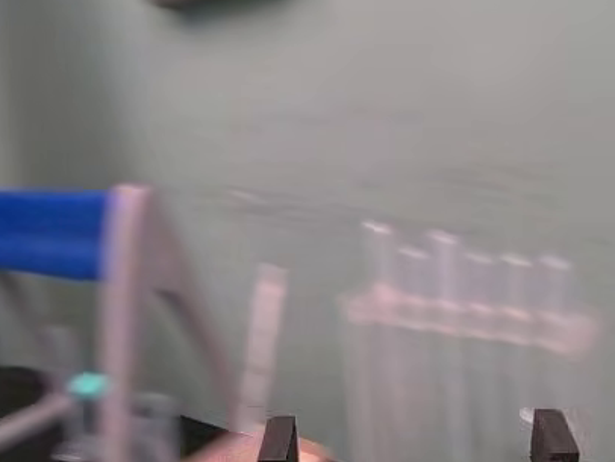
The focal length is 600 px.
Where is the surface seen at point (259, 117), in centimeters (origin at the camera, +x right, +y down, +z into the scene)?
(-6.7, -16.3, 86.9)

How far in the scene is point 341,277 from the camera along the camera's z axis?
0.840 meters

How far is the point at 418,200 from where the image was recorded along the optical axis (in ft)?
2.417

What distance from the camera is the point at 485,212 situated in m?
0.683

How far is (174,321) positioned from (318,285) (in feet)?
1.204

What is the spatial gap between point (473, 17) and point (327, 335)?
0.483m

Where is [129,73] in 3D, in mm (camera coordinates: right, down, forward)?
(-292, -262, 1024)

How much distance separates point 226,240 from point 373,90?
0.363 metres

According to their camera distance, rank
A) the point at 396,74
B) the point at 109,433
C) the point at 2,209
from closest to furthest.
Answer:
the point at 109,433
the point at 2,209
the point at 396,74

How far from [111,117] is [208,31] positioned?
0.287 meters

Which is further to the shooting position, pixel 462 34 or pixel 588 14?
pixel 462 34

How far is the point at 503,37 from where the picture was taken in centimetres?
62.4

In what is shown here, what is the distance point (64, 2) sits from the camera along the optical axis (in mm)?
1089

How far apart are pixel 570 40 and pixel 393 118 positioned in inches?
9.04

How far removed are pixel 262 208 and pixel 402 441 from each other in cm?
50.2

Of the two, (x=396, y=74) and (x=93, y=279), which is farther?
(x=396, y=74)

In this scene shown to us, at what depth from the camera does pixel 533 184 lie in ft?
2.093

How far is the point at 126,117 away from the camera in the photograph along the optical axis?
105.6 cm

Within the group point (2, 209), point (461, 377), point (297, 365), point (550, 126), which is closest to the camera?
point (461, 377)

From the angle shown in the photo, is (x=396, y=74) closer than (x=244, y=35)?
Yes

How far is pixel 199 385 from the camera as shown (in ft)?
3.675

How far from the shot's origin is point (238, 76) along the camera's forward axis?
0.877 metres

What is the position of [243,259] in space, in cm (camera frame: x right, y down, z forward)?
(-9.9, 4.5, 95.6)
